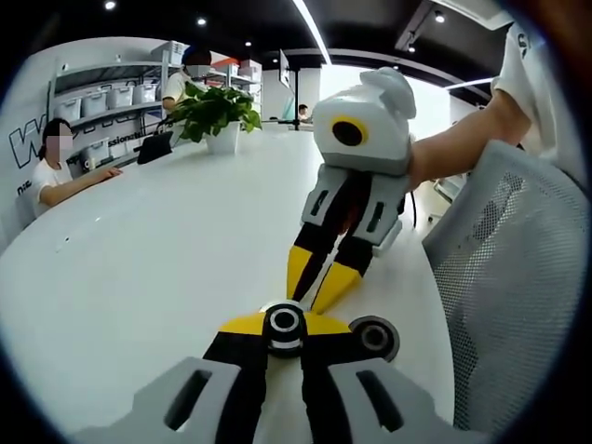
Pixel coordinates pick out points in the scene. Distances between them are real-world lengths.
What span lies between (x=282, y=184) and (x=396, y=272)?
0.282m

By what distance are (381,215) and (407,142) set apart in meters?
0.062

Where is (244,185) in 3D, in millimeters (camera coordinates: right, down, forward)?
(-106, -75, 391)

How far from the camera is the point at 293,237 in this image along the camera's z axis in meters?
0.240

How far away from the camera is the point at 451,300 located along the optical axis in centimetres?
15.4

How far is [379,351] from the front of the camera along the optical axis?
98 millimetres

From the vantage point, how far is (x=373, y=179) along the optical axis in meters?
0.153

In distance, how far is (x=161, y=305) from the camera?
135mm

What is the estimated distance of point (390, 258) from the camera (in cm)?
21.0

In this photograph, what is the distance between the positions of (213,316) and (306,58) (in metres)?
6.046

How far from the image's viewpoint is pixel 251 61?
354.6 cm

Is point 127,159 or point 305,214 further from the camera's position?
point 127,159

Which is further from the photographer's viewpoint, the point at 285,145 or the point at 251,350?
the point at 285,145

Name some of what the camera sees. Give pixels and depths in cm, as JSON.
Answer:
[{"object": "potted plant", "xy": [215, 110], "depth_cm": 59.2}, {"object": "wheel", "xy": [284, 323], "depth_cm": 12.4}]

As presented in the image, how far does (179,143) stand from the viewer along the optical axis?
110.1 centimetres

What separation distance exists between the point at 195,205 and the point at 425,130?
5942 millimetres

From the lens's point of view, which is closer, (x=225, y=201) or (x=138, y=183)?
(x=225, y=201)

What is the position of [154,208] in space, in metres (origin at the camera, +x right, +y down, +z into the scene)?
(-0.262, -0.027, 0.299)
